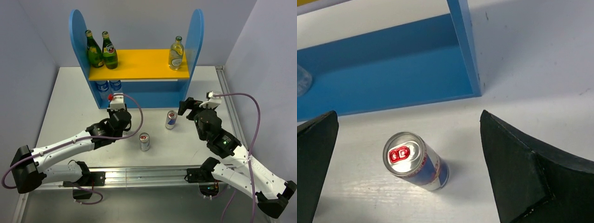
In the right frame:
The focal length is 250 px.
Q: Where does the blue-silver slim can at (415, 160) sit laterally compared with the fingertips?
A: right: 0.4 centimetres
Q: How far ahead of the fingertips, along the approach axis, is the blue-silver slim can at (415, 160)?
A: 3.4 centimetres
